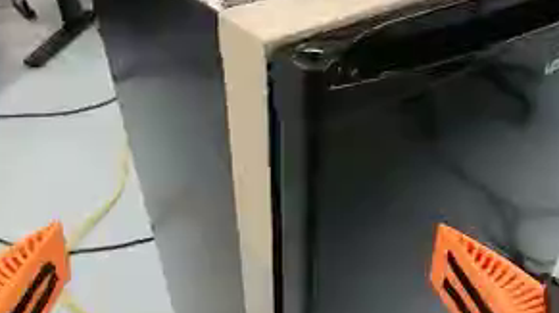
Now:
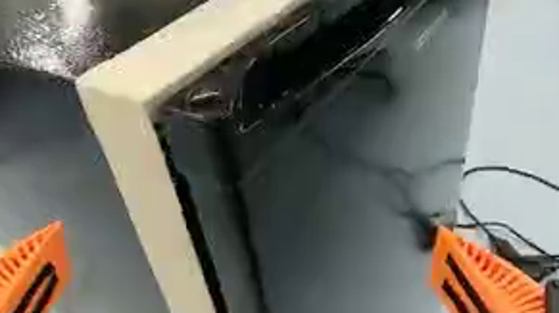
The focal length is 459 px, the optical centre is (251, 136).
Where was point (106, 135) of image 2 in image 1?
[230, 63]
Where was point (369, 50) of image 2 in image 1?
[490, 56]
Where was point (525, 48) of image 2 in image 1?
out of view
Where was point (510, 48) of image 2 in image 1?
out of view
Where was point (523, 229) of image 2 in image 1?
out of view
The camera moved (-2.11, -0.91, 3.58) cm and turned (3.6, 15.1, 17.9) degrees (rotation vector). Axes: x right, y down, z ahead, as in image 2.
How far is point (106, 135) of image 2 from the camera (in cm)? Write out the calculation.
In image 1: (230, 63)
Lens distortion: small
Corrected for the turn = (230, 63) rotated by (-3.6, -15.1, -17.9) degrees = (89, 119)
Shift in x = 89 - 106 = -17 px
Pixels from centre = 89 - 251 = -162 px
Depth = (focal length · move right - pixels from centre · move ahead) / shift = (459 · (-2.11) - (-162) · 3.58) / (-17) = (-968.49 - (-579.96)) / (-17) = -388.53 / (-17) = 22.9 cm
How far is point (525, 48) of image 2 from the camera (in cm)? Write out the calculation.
In image 1: out of view, so can't triangulate
Depth ≈ 179.3 cm
